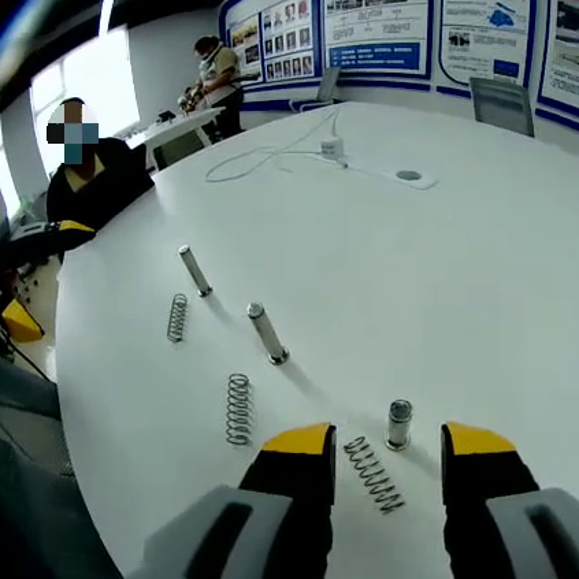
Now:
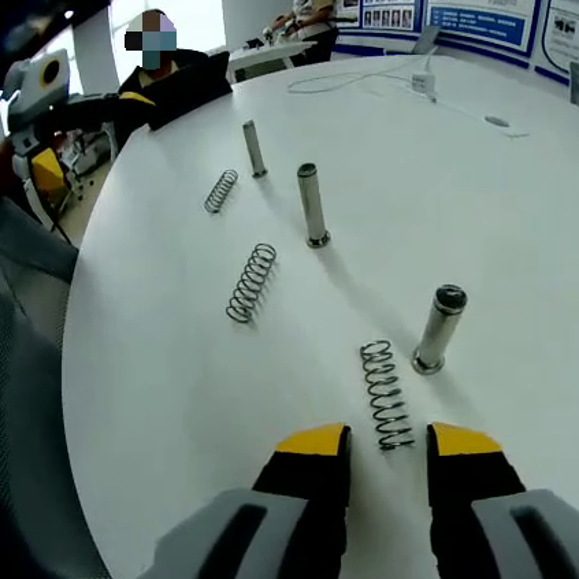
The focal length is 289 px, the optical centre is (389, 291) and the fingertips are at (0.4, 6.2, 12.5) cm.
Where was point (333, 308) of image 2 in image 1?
[310, 416]
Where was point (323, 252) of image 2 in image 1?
[286, 367]
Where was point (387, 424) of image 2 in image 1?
[380, 495]
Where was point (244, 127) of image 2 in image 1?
[181, 253]
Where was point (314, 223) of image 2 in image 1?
[271, 346]
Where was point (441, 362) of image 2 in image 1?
[408, 439]
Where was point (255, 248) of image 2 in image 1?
[229, 379]
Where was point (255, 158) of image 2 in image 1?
[197, 278]
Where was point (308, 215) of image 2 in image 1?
[265, 340]
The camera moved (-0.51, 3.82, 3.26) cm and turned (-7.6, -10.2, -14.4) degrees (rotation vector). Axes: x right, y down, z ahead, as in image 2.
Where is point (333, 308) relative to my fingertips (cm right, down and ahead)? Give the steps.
In image 1: (310, 416)
Lens distortion: too large to triangulate
Estimated depth ≈ 16.1 cm
Right of the camera = (x − centre x) × depth / focal length = (333 − 389) × 16.1 / 289 = -3.1 cm
Down from the camera = (y − centre y) × depth / focal length = (308 − 291) × 16.1 / 289 = 0.9 cm
From the fingertips = (right, down, depth) − fingertips = (-3.1, 0.9, 16.1) − (0.4, 6.2, 12.5) = (-3.5, -5.3, 3.6) cm
Would the fingertips close on that exact spot? no
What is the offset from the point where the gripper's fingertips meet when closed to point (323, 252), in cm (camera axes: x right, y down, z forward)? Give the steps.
In image 1: (286, 367)
Lens distortion: too large to triangulate
Estimated depth ≈ 18.6 cm
Right of the camera ≈ -4.4 cm
Down from the camera ≈ -2.6 cm
From the fingertips = (right, down, depth) − fingertips = (-4.4, -2.6, 18.6) − (0.4, 6.2, 12.5) = (-4.8, -8.8, 6.1) cm
Would the fingertips close on that exact spot? no
